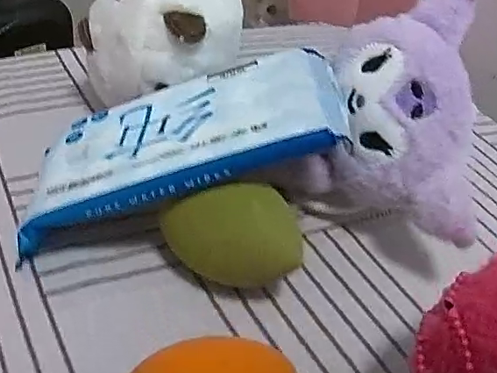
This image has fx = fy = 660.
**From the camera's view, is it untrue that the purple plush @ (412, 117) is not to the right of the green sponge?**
yes

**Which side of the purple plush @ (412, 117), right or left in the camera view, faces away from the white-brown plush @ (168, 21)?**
right

